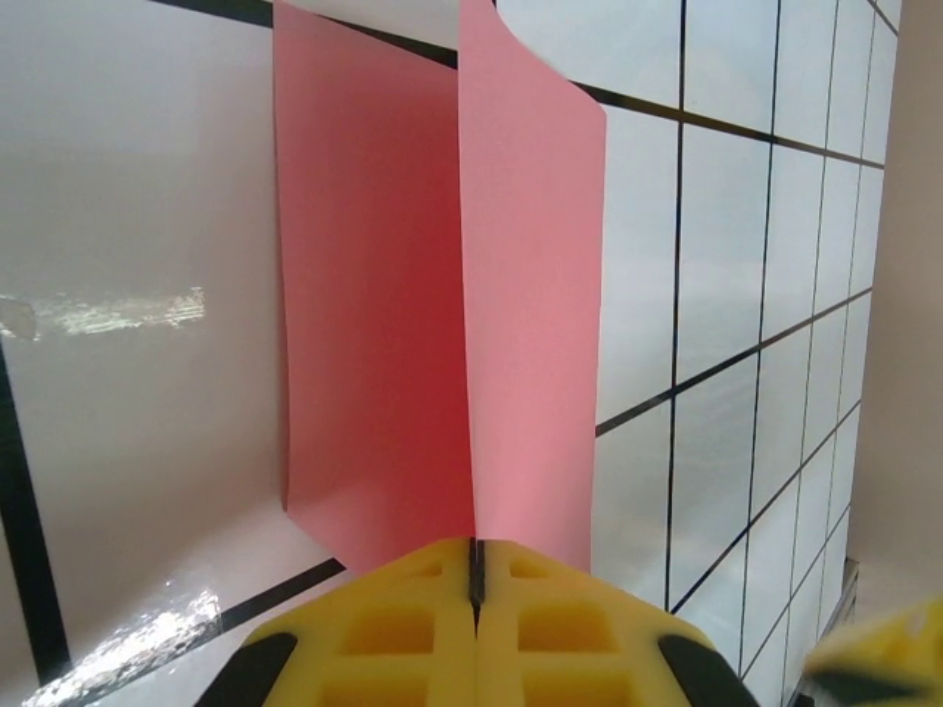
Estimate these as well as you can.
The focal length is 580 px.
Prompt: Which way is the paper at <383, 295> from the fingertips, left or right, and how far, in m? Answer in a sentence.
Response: The left-right offset of the paper at <383, 295> with respect to the end effector is 0.019 m left.

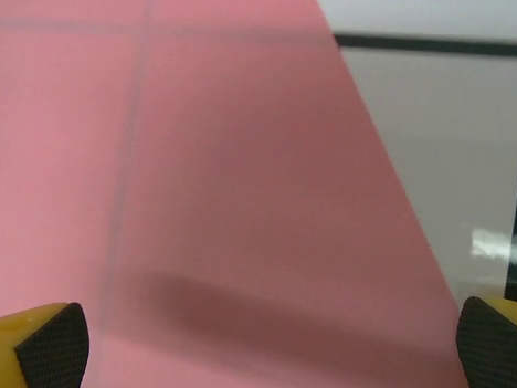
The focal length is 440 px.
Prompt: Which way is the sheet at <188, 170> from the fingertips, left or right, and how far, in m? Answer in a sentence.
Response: The left-right offset of the sheet at <188, 170> with respect to the end effector is 0.022 m left.

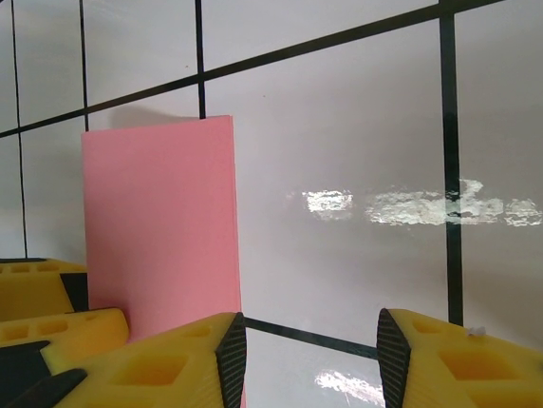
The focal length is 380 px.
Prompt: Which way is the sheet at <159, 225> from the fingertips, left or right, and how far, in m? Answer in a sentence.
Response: The left-right offset of the sheet at <159, 225> with respect to the end effector is 0.067 m left.

